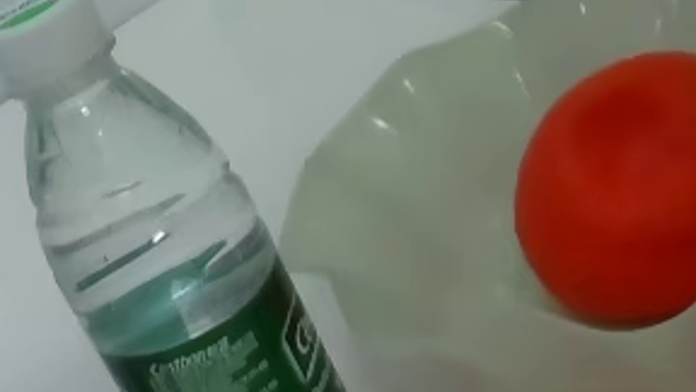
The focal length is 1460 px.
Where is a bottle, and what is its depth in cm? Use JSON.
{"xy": [155, 240], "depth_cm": 39.5}
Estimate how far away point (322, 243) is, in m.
0.48
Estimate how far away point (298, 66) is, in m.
0.76
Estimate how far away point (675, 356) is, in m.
0.39
